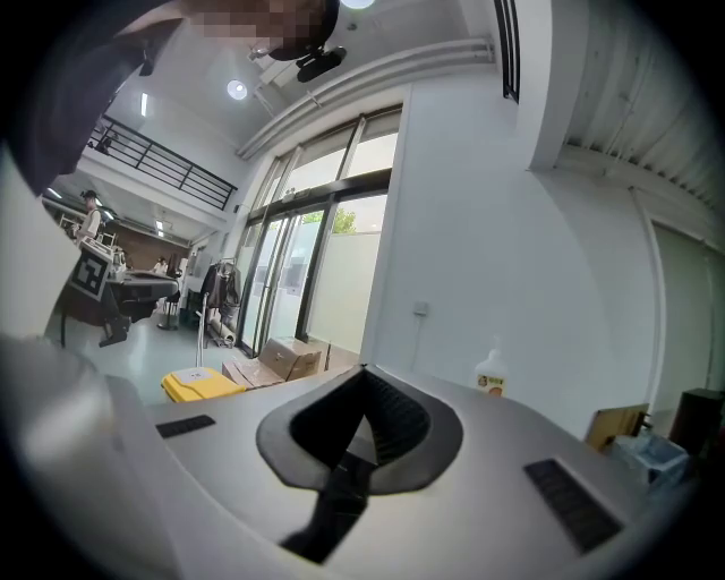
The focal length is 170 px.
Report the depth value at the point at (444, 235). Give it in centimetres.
113.0 centimetres

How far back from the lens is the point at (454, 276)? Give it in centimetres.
104.8 centimetres

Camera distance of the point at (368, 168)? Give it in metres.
2.117 metres

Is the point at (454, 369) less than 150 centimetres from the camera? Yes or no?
yes

